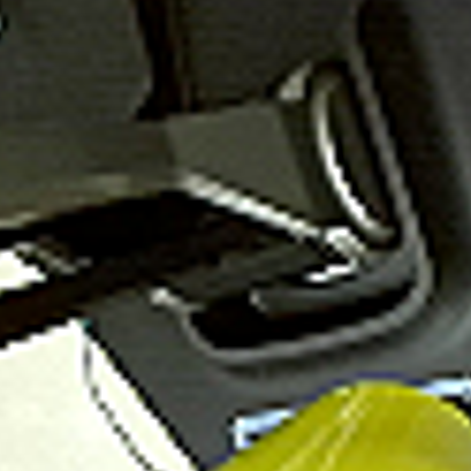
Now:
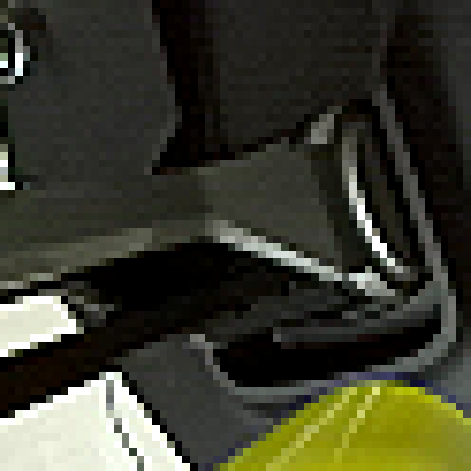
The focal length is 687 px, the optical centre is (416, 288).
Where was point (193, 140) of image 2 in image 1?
[169, 103]
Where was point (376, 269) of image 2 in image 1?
[346, 223]
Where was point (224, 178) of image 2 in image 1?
[195, 130]
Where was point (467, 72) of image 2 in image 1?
[439, 31]
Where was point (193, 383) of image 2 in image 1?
[168, 344]
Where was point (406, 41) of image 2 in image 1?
[378, 0]
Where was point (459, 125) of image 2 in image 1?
[432, 85]
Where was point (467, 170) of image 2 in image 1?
[440, 131]
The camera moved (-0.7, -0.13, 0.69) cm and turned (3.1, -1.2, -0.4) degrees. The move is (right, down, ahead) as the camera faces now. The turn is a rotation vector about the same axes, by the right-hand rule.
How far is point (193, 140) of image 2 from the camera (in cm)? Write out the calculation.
In image 1: (169, 103)
Lens distortion: small
With the camera's turn undone = (169, 103) rotated by (-3.1, 1.2, 0.4) degrees = (189, 142)
Parallax in x = 189 − 193 = -4 px, too small to triangulate
Depth by eye ≈ 55.6 cm
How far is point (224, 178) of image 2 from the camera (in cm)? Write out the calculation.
In image 1: (195, 130)
Lens distortion: small
With the camera's turn undone = (195, 130) rotated by (-3.1, 1.2, 0.4) degrees = (214, 168)
Parallax in x = 214 − 224 = -10 px
Pixels from centre = 214 − 416 = -202 px
Depth = (focal length × move right − pixels from centre × move ahead) ÷ parallax = (687 × (-0.7) − (-202) × 0.69) ÷ (-10) = (-480.9 − (-139.38)) ÷ (-10) = -341.52 ÷ (-10) = 34.2 cm
